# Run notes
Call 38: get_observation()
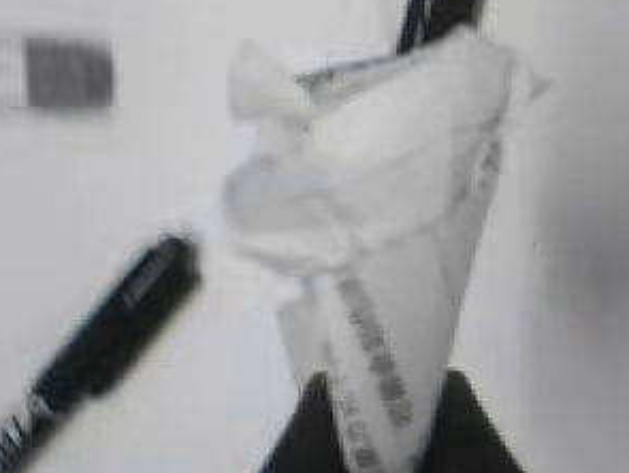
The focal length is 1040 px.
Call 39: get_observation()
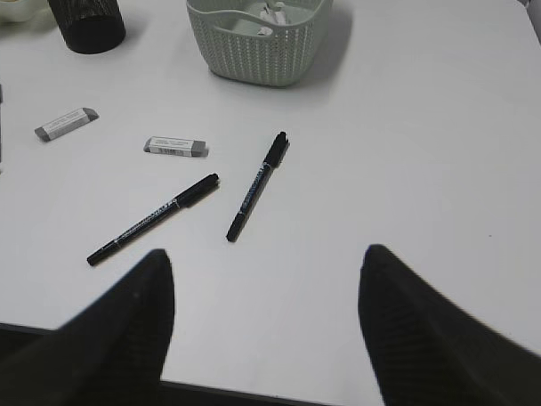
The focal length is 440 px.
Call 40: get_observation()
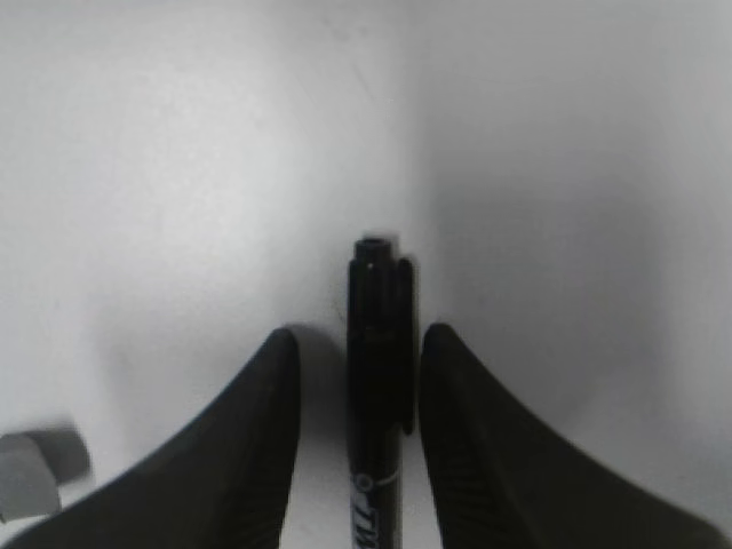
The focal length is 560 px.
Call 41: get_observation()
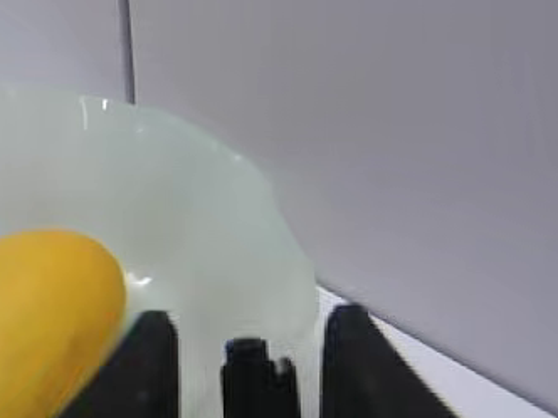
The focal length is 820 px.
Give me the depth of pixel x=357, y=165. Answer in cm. ~29.8 centimeters
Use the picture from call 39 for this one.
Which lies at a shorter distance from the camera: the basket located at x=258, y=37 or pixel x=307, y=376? Pixel x=307, y=376
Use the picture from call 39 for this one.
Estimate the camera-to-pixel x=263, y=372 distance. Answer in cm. ~32.7 centimeters
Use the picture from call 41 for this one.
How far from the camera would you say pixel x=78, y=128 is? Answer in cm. ~34.4 centimeters
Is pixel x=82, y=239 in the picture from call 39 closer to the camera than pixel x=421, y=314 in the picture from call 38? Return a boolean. False
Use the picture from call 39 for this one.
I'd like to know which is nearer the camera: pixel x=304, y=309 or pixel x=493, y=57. Pixel x=304, y=309
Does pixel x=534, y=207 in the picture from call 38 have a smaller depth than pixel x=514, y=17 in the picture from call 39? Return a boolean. True
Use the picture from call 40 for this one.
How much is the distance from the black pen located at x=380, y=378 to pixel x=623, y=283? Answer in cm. ~5.5 centimeters
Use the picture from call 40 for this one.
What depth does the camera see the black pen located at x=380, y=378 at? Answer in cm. ~11.0 centimeters
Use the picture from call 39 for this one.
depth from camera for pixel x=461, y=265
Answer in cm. ~37.5 centimeters
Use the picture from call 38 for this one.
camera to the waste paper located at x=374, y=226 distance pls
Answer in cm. ~9.9 centimeters
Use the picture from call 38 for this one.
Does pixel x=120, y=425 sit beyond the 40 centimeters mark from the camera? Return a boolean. False
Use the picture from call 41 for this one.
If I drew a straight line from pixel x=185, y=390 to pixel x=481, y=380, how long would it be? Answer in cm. ~11.0 centimeters
